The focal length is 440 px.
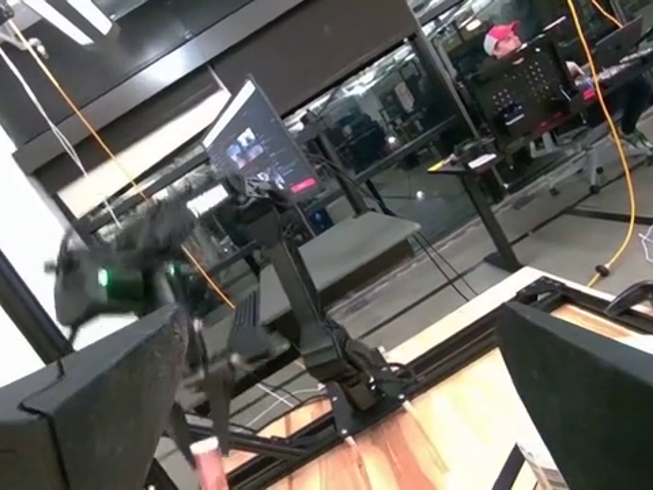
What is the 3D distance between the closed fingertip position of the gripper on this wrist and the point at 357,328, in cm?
333.8

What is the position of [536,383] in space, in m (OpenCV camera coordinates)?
(0.043, 0.028, 0.092)

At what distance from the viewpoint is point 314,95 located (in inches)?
138.26

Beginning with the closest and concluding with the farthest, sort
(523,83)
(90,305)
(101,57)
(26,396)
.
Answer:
(26,396) → (90,305) → (523,83) → (101,57)

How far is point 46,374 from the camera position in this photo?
0.067 m

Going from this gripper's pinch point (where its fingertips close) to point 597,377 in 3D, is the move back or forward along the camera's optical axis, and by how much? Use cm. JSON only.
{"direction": "back", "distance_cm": 3.3}

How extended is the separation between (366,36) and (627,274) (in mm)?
2431

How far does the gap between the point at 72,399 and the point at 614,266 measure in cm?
278.4

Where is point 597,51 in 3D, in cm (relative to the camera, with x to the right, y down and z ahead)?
(151.0, -108.2, 250.2)

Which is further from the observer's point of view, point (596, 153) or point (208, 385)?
point (596, 153)

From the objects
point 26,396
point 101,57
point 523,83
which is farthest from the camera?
point 101,57

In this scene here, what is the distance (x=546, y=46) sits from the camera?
2.257 m

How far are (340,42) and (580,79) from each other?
176.0 cm

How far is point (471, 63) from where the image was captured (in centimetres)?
355.9

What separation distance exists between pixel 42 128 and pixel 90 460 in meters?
4.089

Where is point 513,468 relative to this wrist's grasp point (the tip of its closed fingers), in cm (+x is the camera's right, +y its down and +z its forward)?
(11.7, 12.9, 18.5)

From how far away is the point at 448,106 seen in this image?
3623mm

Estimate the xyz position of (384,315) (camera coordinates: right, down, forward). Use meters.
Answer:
(0.430, 0.524, 3.331)

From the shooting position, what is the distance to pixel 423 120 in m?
3.630

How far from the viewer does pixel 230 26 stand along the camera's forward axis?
3.313m

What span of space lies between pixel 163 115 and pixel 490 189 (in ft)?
8.872

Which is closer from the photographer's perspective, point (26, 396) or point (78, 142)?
point (26, 396)

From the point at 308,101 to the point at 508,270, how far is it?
1958 millimetres

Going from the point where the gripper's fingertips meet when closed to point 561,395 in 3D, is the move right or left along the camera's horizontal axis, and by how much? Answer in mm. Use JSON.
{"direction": "right", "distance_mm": 39}

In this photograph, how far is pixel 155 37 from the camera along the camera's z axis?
3.282 m

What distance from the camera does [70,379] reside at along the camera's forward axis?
6.5cm

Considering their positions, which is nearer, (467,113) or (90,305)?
(90,305)
